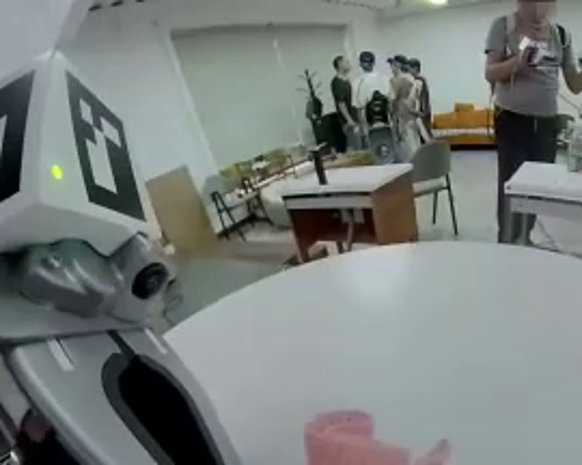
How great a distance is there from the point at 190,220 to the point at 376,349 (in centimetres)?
358.0

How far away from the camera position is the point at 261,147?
468.2cm

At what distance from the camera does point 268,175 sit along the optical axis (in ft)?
13.79

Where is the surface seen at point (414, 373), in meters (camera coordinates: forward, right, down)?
(0.163, 0.070, 0.077)

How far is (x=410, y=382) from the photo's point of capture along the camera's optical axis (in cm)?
15.7

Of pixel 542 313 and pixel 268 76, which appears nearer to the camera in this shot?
pixel 542 313

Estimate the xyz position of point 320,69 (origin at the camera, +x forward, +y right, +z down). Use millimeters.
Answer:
(5202, 371, -2505)

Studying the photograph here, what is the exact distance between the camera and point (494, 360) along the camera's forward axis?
0.15m

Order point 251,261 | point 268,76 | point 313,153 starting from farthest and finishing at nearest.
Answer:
point 268,76
point 251,261
point 313,153

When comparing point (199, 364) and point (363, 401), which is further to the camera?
point (199, 364)

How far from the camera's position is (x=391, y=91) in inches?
160.19

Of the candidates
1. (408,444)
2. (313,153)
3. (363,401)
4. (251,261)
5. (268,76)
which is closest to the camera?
(408,444)

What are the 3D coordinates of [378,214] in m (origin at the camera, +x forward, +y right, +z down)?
(1.654, 0.427, -0.104)

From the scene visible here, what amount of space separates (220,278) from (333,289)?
243.7 centimetres

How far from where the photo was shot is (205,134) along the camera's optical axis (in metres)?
4.14

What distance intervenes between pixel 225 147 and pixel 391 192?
3.05 m

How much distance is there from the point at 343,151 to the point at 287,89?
1.18 meters

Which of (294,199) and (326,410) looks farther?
(294,199)

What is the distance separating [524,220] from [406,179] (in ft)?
2.22

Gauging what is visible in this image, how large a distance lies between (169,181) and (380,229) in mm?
2498

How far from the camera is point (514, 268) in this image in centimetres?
23.7

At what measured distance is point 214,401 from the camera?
0.19 m

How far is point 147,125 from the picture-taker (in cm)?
363.4
